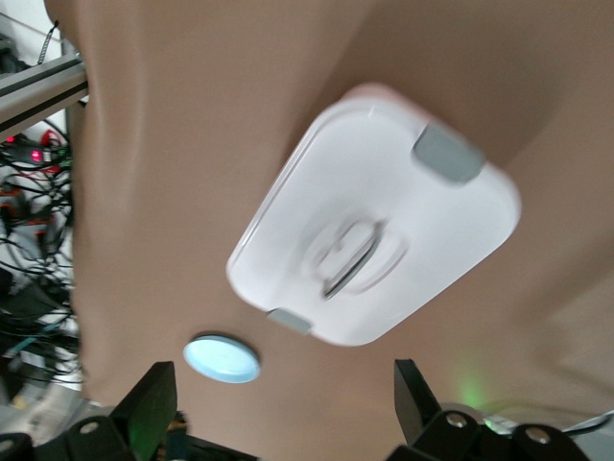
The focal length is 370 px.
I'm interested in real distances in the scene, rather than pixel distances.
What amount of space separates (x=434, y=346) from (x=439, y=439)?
0.725 metres

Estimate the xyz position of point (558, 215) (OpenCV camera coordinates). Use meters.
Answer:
(0.359, -0.024, 0.529)

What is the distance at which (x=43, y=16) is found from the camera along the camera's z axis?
488 millimetres

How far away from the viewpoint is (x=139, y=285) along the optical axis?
796mm

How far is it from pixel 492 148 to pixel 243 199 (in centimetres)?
37.1

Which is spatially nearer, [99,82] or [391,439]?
[99,82]

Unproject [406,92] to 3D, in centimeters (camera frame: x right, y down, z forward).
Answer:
(12.0, -17.2, 45.8)

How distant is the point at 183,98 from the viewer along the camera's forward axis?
507 millimetres

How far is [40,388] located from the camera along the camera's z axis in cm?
115.8

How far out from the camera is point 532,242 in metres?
0.565

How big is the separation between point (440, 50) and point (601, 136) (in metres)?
0.229

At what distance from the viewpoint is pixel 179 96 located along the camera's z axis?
506 mm

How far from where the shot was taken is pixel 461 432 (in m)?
0.098

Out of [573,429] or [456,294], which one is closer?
[456,294]

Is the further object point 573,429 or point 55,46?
point 573,429

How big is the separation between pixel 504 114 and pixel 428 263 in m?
0.211

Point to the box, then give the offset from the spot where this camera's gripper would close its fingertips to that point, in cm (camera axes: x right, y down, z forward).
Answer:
[384,192], offset (8.6, -9.9, 21.0)

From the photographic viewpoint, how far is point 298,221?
16.52 inches
